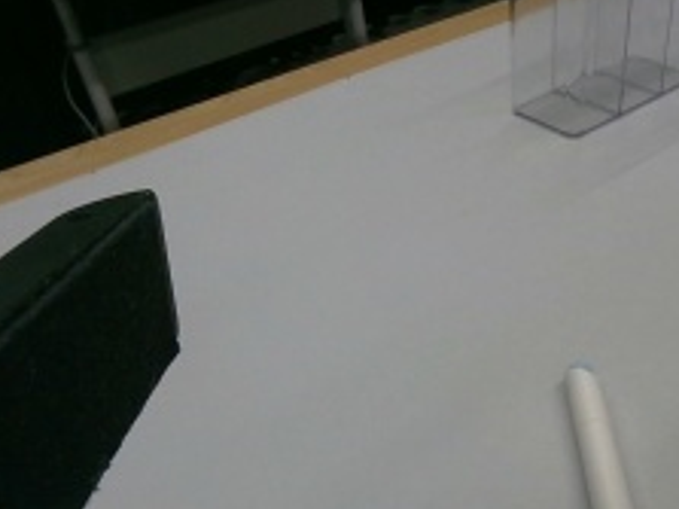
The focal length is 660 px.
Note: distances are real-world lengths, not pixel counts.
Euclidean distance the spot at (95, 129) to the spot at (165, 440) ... 1775 mm
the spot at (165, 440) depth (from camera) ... 268 mm
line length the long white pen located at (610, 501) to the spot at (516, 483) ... 34 mm
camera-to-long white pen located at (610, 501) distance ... 197 mm
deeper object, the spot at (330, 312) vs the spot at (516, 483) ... The spot at (330, 312)
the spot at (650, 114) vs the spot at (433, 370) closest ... The spot at (433, 370)
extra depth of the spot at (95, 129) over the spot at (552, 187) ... 1533 mm
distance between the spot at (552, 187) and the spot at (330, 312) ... 147 mm
